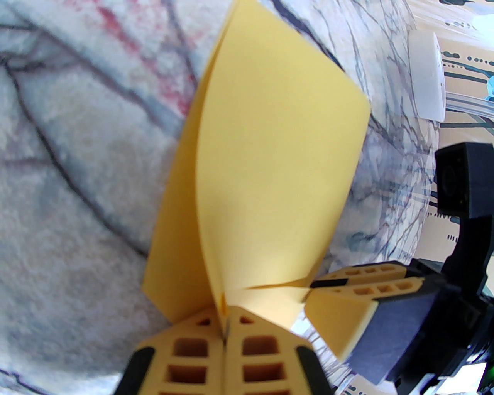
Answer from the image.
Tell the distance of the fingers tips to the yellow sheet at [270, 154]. About 6.2 cm
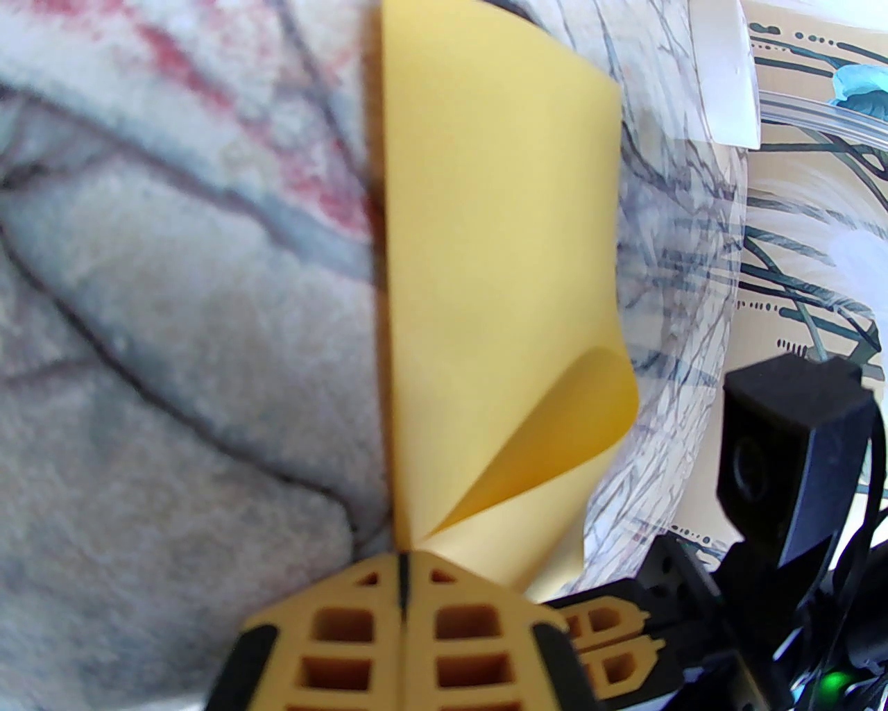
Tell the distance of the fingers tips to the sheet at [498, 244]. About 6.9 cm
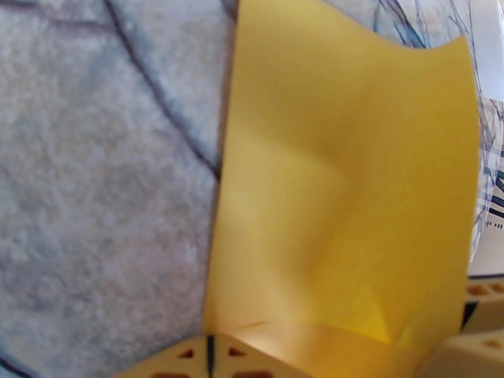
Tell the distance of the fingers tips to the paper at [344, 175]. About 7.0 cm
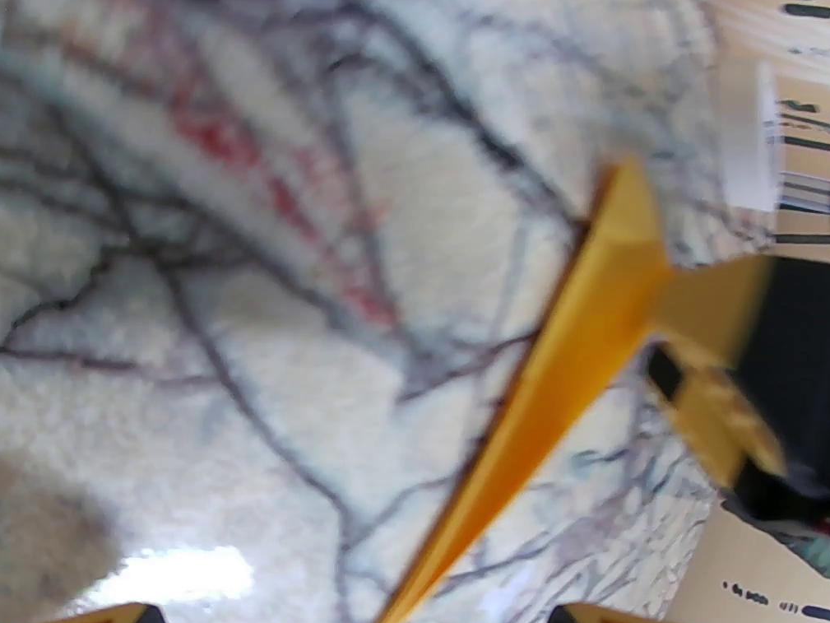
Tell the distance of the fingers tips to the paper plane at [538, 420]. About 11.0 cm
